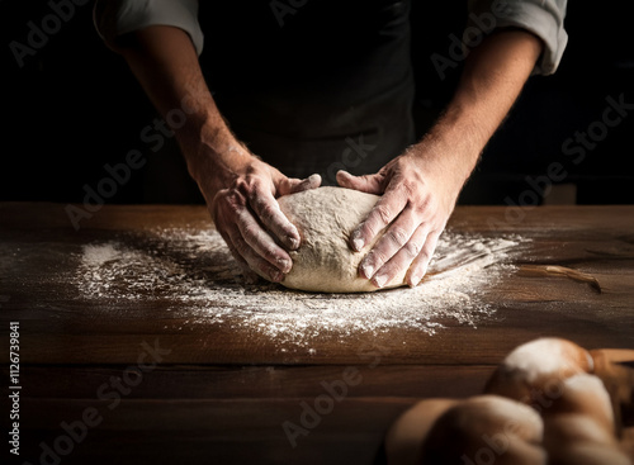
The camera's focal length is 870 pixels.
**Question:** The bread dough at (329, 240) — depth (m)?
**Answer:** about 1.063 meters

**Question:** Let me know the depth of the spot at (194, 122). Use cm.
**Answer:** about 125.1 centimeters

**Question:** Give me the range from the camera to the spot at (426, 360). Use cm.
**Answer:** about 89.5 centimeters

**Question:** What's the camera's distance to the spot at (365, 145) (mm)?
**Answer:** about 1563 millimeters

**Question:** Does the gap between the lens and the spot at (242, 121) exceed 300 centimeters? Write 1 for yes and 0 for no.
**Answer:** 0

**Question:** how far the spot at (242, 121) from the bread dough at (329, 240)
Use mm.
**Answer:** about 520 millimeters

